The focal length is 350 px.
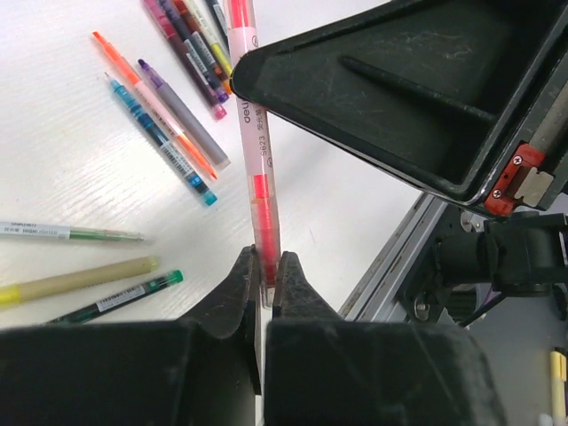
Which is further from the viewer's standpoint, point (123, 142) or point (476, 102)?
point (123, 142)

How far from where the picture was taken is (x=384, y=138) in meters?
0.110

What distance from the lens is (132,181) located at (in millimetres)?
253

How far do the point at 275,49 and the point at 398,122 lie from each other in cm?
4.5

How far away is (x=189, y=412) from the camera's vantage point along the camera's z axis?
39mm

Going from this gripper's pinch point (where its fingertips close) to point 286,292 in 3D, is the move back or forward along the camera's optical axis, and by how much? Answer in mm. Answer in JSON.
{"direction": "back", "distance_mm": 55}

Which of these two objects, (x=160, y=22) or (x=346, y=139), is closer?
(x=346, y=139)

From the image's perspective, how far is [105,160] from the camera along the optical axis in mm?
244

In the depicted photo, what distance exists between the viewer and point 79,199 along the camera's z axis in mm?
230

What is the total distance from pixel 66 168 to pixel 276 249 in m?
0.177

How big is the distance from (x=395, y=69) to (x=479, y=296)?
1.484 feet

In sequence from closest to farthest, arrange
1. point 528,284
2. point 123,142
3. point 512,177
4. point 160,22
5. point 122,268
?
point 512,177
point 122,268
point 123,142
point 160,22
point 528,284

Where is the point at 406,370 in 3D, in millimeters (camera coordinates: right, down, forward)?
(11, 14, 31)

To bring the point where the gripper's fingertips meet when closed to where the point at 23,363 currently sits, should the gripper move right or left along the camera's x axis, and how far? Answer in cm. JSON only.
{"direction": "left", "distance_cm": 1.8}

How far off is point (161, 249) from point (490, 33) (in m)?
0.231

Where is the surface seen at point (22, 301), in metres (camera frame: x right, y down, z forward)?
(-0.153, 0.048, 0.199)

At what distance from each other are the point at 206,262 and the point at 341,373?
255 millimetres

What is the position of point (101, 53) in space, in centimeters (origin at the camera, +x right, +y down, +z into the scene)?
(-13.7, -12.2, 25.5)

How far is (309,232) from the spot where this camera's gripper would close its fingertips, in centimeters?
19.6

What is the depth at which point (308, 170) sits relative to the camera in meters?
0.356

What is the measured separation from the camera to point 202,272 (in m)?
0.272

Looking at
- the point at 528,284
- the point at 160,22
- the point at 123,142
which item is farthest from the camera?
the point at 528,284

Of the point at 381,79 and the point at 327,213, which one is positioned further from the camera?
the point at 327,213

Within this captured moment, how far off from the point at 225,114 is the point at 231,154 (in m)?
0.037

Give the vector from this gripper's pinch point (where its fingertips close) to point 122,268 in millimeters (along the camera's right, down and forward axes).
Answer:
(-105, 18, 84)

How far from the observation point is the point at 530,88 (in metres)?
0.094

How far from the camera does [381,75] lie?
10.5 centimetres
